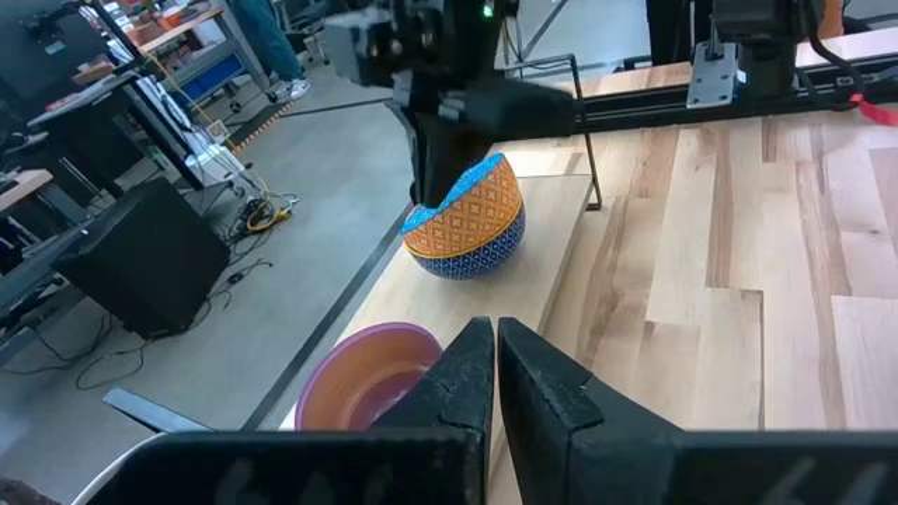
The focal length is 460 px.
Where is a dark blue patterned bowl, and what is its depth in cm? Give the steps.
Location: (474, 264)
Edges: (428, 271), (523, 231)
Size in pixels = sqrt((523 - 428)^2 + (271 - 231)^2) = 103 px
Real size ≈ 9.6 cm
Depth = focal length * real size / size in pixels = 460 * 9.6 / 103 = 42.9 cm
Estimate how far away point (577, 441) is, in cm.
5.6
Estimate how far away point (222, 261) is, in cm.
259.3
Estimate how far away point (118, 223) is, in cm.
209.5
